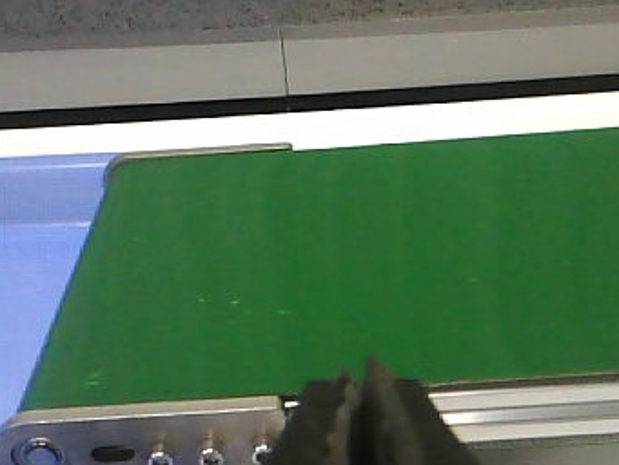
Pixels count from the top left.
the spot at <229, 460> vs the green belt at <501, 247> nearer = the spot at <229, 460>
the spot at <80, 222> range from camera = 45 centimetres
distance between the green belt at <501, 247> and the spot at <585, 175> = 6 centimetres
